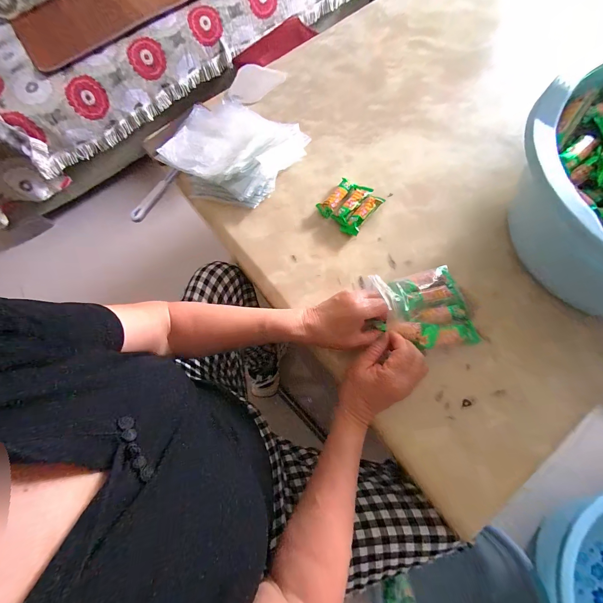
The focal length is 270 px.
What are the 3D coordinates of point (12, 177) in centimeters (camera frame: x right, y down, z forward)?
(-92.5, -39.7, 84.6)

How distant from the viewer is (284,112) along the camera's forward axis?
1.953 ft

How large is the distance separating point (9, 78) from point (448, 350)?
4.425ft

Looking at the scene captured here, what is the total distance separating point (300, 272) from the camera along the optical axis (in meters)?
0.45

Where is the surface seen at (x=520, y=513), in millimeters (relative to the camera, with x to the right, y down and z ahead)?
(600, 580, 765)

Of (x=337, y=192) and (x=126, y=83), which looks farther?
(x=126, y=83)

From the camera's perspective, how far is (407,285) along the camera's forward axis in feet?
1.30

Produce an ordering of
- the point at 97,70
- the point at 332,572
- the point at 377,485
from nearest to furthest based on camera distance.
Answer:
the point at 332,572, the point at 377,485, the point at 97,70

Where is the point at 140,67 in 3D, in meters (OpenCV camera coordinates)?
(-0.518, -0.754, 0.852)

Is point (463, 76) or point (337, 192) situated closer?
point (337, 192)

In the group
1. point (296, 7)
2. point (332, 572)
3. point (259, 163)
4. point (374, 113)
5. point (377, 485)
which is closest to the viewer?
point (332, 572)

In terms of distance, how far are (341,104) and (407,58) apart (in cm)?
19.7

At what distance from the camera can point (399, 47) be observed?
2.064 ft

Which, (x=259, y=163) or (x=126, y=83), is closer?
(x=259, y=163)

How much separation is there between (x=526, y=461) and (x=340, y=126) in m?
0.64

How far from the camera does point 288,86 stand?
59.4 centimetres

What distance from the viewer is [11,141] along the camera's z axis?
78.6 cm

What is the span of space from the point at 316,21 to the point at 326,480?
1.57 meters

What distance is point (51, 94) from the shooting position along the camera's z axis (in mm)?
786

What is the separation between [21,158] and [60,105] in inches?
8.13

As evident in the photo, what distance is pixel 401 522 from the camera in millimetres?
374

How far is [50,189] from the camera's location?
93.7 centimetres

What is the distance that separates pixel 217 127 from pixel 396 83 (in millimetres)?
405
